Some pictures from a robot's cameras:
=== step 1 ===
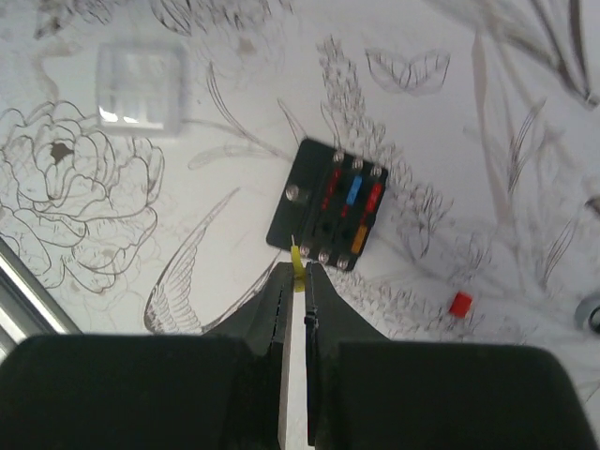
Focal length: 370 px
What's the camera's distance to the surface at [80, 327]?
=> 27.2 centimetres.
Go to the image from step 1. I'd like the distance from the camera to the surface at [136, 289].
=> 27.4 centimetres.
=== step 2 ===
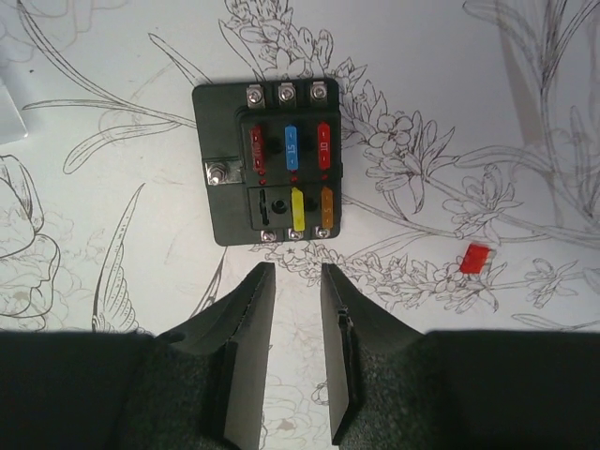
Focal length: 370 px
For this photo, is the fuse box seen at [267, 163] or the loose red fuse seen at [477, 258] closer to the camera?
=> The fuse box.
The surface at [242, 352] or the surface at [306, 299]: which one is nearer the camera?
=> The surface at [242, 352].
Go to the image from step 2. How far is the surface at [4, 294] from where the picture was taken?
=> 21.7 centimetres.
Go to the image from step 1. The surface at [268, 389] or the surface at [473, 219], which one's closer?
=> The surface at [268, 389].
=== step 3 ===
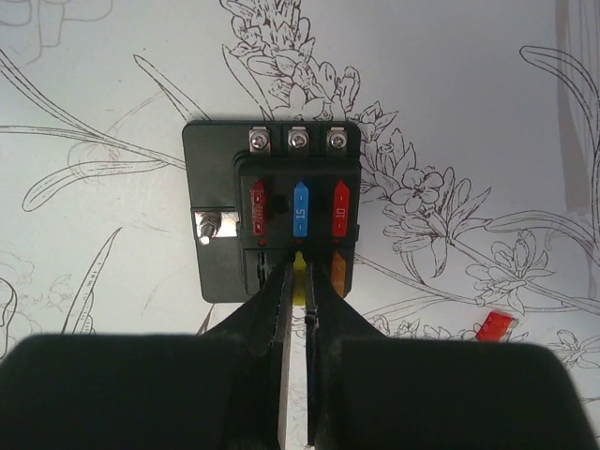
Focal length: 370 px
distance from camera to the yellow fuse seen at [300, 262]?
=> 14.5 centimetres.
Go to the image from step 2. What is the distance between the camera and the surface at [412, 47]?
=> 17.7 centimetres.
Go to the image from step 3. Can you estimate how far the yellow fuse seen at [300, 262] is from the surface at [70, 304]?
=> 12.1 centimetres.
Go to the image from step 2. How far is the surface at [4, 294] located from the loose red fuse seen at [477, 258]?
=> 28.6 centimetres.
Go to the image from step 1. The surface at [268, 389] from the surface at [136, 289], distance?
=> 25.4 centimetres.
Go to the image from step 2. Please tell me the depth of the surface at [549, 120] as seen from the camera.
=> 19.6 centimetres.
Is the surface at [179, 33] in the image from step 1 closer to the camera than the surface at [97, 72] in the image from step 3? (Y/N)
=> N.
